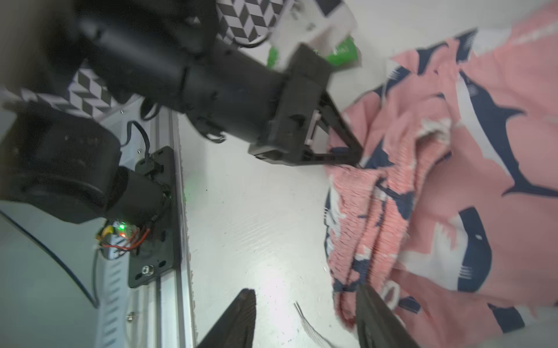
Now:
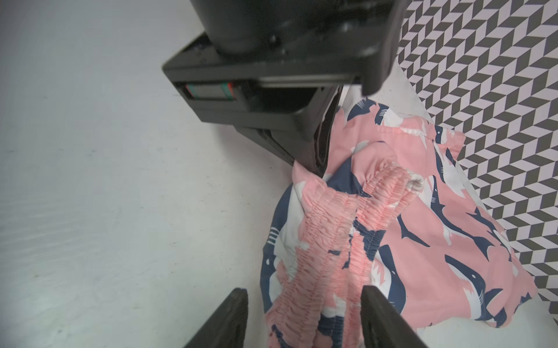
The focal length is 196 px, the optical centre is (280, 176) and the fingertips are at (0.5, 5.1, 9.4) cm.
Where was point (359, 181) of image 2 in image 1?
[388, 153]
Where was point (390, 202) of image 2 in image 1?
[408, 164]
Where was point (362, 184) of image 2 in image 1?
[389, 155]
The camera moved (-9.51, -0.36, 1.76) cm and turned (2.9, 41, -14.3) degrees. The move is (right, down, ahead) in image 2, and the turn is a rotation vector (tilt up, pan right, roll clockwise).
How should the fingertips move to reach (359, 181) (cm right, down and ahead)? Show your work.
In image 1: (388, 153)
Lens distortion: small
Corrected for the turn = (388, 153) rotated by (-2.9, -41, 14.3) degrees = (240, 173)
Parallax in x = 240 - 359 = -119 px
Pixels from centre = 240 - 280 = -40 px
Depth = (focal length × move right - pixels from centre × move ahead) / parallax = (196 × (-9.51) - (-40) × 1.76) / (-119) = (-1863.96 - (-70.4)) / (-119) = -1793.56 / (-119) = 15.1 cm
Right of the camera = (x - centre x) × depth / focal length = (359 - 280) × 15.1 / 196 = 6.1 cm
Down from the camera = (y - centre y) × depth / focal length = (181 - 176) × 15.1 / 196 = 0.4 cm
From the fingertips = (right, down, depth) - fingertips = (6.1, 0.4, 15.1) - (0.5, 5.1, 9.4) = (5.6, -4.7, 5.7) cm
Would the fingertips close on that exact spot? no
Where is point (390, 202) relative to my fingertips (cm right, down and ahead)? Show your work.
In image 1: (408, 164)
Lens distortion: small
Corrected for the turn = (408, 164) rotated by (-2.9, -41, 14.3) degrees = (252, 186)
Parallax in x = 252 - 390 = -138 px
Pixels from centre = 252 - 280 = -28 px
Depth = (focal length × move right - pixels from centre × move ahead) / parallax = (196 × (-9.51) - (-28) × 1.76) / (-138) = (-1863.96 - (-49.28)) / (-138) = -1814.68 / (-138) = 13.1 cm
Right of the camera = (x - centre x) × depth / focal length = (390 - 280) × 13.1 / 196 = 7.4 cm
Down from the camera = (y - centre y) × depth / focal length = (202 - 176) × 13.1 / 196 = 1.7 cm
From the fingertips = (right, down, depth) - fingertips = (7.4, 1.7, 13.1) - (0.5, 5.1, 9.4) = (6.9, -3.4, 3.7) cm
Would the fingertips close on that exact spot? no
